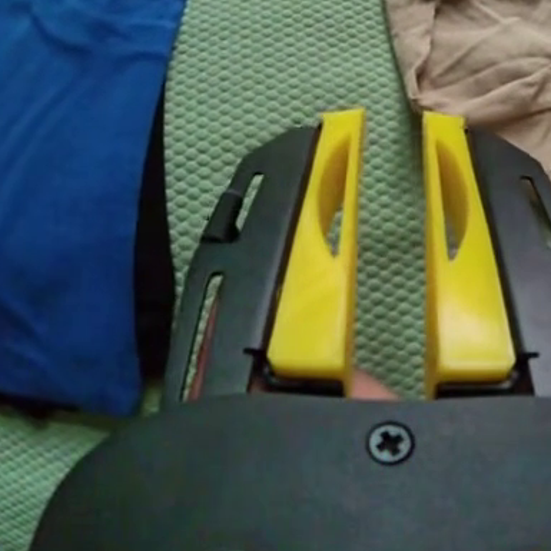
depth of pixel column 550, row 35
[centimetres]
24.7 centimetres
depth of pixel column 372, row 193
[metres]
0.262 metres
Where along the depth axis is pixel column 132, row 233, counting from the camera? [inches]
10.1 inches
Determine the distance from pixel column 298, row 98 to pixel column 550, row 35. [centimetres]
23.8 centimetres
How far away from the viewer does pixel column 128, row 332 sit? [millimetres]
260 millimetres
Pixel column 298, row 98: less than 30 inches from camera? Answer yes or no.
yes
